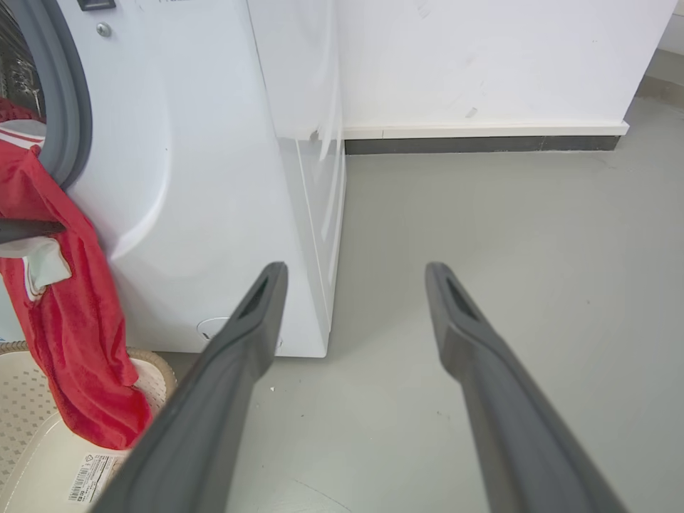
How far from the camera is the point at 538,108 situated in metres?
0.817

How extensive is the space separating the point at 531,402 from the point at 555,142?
100.5 centimetres

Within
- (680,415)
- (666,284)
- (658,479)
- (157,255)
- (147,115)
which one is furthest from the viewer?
(666,284)

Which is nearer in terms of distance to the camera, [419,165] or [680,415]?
[680,415]

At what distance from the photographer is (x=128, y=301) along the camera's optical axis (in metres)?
0.442

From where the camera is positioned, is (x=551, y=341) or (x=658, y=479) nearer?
(x=658, y=479)

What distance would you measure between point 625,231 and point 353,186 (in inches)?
23.51

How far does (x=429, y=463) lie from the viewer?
455 mm

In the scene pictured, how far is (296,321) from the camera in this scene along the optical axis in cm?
45.5

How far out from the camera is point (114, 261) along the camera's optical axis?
1.250ft

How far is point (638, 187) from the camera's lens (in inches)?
30.69

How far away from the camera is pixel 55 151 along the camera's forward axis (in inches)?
11.81

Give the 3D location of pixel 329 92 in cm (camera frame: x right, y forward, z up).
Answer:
(-2.1, 56.7, 26.8)

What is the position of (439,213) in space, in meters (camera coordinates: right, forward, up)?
(0.217, 0.776, 0.098)

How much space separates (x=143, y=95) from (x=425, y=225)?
59.8 centimetres

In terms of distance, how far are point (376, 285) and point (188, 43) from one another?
0.506 m

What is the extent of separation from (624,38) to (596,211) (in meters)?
0.370

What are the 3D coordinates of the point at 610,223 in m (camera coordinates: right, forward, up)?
(0.566, 0.712, 0.070)

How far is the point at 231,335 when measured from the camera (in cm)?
8.3

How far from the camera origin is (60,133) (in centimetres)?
28.6

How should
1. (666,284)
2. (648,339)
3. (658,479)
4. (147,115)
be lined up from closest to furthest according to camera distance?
(147,115) < (658,479) < (648,339) < (666,284)

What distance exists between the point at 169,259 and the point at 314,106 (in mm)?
243

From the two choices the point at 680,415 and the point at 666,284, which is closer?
the point at 680,415
